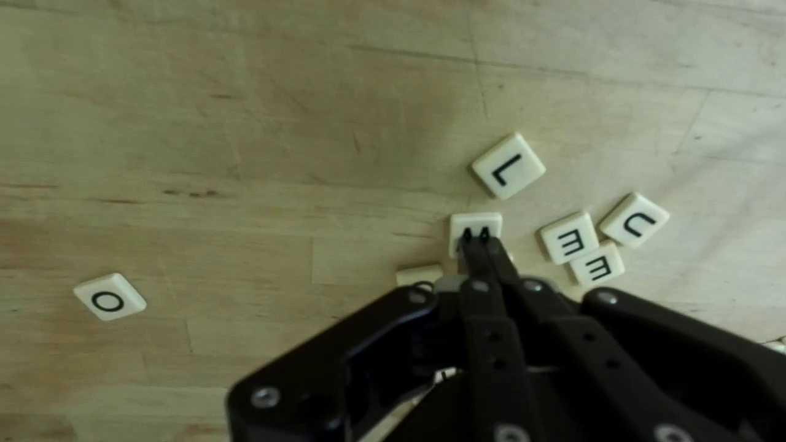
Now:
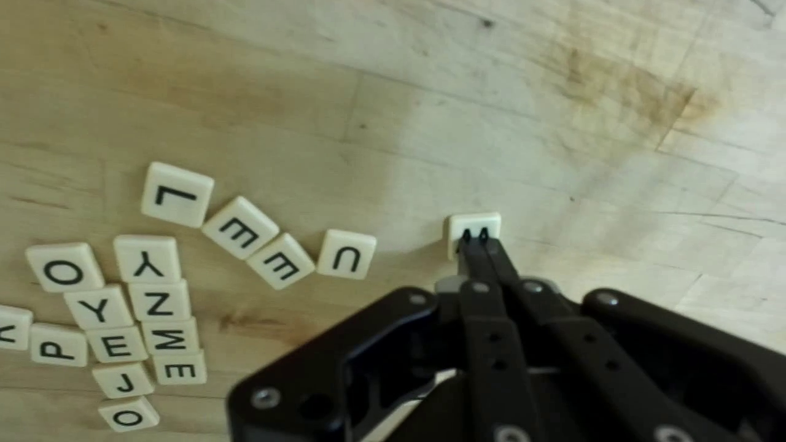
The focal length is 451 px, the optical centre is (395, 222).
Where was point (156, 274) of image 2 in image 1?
hidden
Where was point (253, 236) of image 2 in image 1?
[580, 245]
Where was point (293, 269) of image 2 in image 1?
[607, 271]
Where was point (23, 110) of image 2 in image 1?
[421, 162]
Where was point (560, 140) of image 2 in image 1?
out of view
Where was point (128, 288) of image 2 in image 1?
hidden
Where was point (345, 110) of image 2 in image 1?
[685, 125]
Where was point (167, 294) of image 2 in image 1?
hidden
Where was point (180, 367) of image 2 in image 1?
hidden
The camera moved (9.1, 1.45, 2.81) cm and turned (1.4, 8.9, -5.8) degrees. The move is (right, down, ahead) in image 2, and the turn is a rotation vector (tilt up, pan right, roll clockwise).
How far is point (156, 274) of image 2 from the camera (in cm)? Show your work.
Same point in image 1: hidden, so can't triangulate
Estimated depth ≈ 15.8 cm
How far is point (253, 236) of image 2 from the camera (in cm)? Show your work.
Same point in image 1: (580, 245)
Lens distortion: small
With the camera's turn undone = (580, 245) rotated by (-1.4, -8.9, 5.8) degrees = (499, 269)
Disparity in x = 499 - 253 = 246 px
Pixels from centre = 499 - 395 = 104 px
Depth = (focal length × move right - pixels from centre × move ahead) / disparity = (451 × 9.1 - 104 × 2.81) / 246 = (4104.1 - 292.24) / 246 = 3811.86 / 246 = 15.5 cm
